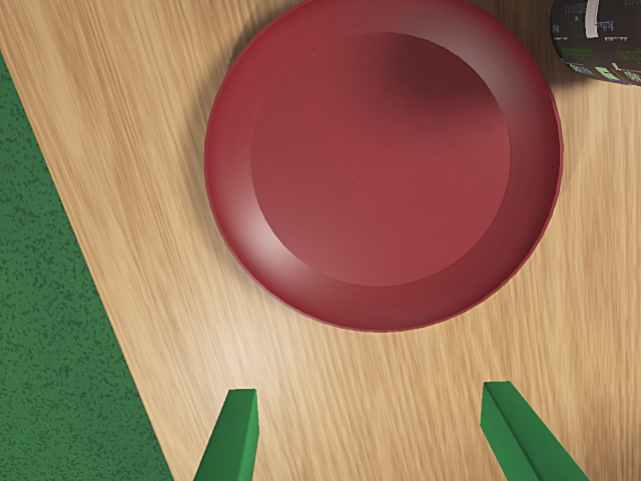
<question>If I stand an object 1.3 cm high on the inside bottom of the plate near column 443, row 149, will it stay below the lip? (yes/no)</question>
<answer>yes</answer>
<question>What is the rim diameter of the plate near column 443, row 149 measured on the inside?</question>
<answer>approximately 19.6 cm</answer>
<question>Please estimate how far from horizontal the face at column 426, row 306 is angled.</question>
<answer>approximately 41°</answer>
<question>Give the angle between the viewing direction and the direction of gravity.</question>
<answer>approximately 22°</answer>
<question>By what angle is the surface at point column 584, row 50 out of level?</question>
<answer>approximately 90°</answer>
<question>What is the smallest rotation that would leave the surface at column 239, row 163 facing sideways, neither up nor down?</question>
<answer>approximately 54°</answer>
